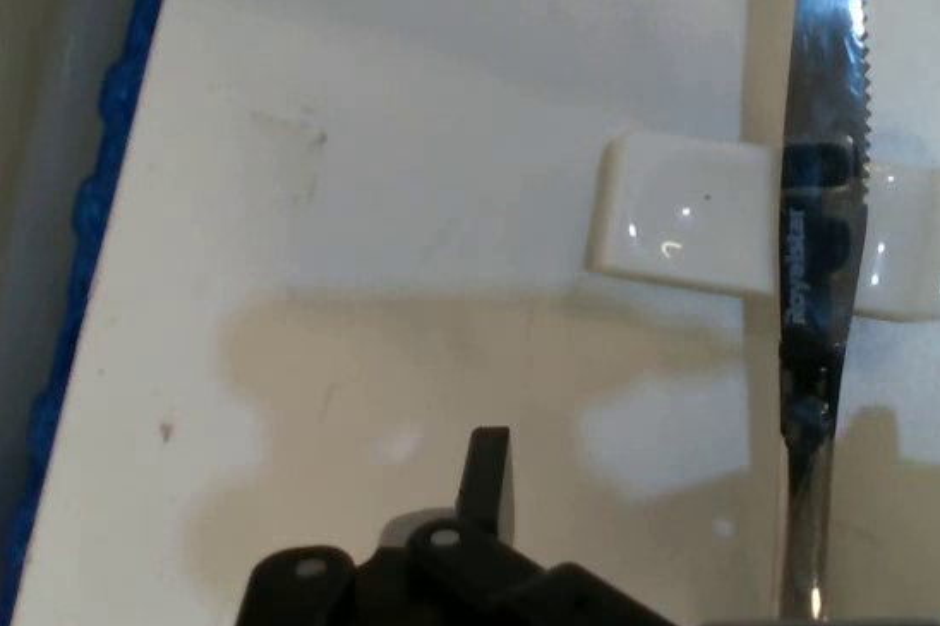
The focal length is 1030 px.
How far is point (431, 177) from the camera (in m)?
0.241
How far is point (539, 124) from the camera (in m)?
0.239
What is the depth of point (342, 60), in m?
0.243
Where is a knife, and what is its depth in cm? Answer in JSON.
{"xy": [822, 120], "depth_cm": 21.6}
